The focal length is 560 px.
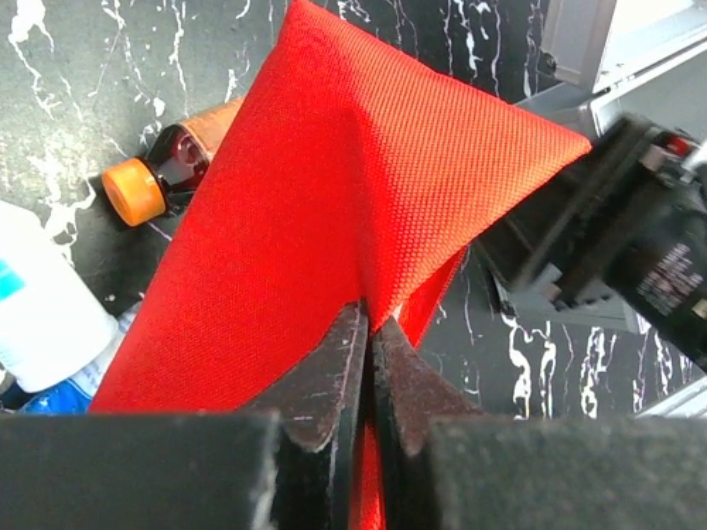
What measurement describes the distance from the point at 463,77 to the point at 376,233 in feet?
1.064

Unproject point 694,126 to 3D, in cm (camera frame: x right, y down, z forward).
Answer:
(32.0, -13.0, 49.8)

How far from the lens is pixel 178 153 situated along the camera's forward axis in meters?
0.258

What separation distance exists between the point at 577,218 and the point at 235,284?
0.169 m

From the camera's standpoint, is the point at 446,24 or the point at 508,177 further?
the point at 446,24

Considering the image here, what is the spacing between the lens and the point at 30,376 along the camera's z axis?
0.752 feet

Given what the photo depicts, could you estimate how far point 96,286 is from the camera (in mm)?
277

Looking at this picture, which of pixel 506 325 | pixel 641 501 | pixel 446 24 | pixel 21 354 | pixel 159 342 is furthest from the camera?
pixel 506 325

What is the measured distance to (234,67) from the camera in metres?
0.313

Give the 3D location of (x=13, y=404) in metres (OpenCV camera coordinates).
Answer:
(-0.154, 0.063, 0.256)

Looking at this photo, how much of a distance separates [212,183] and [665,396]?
0.645 metres

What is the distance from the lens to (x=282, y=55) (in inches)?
7.17

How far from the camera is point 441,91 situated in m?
0.164

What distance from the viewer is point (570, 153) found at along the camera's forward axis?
15.0 centimetres

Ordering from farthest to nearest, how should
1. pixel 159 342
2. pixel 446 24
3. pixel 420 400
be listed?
pixel 446 24 → pixel 159 342 → pixel 420 400

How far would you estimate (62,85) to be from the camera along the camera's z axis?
26.4 cm

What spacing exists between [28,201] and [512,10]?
39.0 centimetres

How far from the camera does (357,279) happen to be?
0.475ft

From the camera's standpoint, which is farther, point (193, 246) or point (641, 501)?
point (193, 246)

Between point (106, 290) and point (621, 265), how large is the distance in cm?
24.8

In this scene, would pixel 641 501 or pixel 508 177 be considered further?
pixel 508 177

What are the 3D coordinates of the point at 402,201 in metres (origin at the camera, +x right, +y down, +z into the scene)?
(0.012, -0.016, 0.139)
